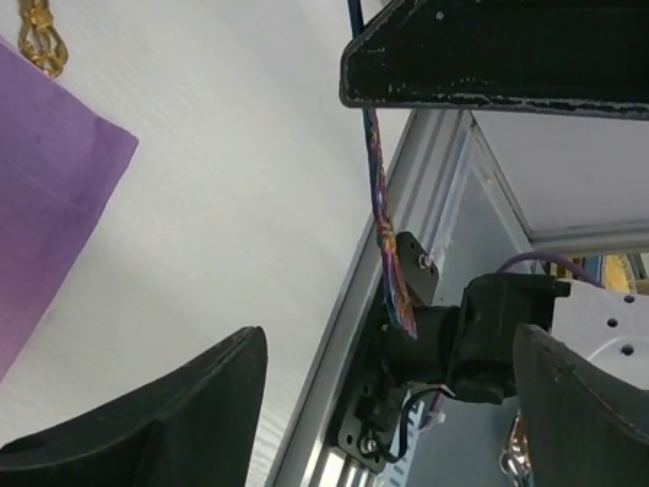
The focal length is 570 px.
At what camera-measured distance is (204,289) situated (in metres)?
0.338

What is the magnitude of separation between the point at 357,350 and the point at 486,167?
33.2 cm

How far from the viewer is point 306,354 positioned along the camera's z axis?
0.401 meters

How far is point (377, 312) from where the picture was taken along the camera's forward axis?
0.452 m

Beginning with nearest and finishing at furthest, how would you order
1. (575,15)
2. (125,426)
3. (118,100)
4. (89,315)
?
1. (125,426)
2. (575,15)
3. (89,315)
4. (118,100)

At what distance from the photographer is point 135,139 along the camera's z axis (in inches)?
11.80

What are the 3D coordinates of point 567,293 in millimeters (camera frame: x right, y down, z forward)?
(163, 33, 363)

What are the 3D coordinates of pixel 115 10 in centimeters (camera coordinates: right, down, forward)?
(-10.8, -12.0, 31.0)

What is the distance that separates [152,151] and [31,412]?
143 mm

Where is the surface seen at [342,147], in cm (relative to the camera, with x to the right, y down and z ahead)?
(1.5, -7.6, 45.4)

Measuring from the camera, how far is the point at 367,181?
47.9 cm

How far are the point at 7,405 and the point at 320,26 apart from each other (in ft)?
1.096

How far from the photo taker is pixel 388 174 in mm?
508

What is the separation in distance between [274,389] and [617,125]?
47.3 cm

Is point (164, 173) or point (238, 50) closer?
point (164, 173)

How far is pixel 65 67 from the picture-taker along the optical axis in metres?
0.285

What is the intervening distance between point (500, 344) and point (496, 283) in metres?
0.046

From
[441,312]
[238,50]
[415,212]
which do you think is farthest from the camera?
[415,212]

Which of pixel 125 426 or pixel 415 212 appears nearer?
pixel 125 426

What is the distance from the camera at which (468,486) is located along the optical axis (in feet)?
1.847

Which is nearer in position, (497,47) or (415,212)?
(497,47)

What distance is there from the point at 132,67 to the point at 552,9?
0.249 metres

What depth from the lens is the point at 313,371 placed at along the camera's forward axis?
41.0cm
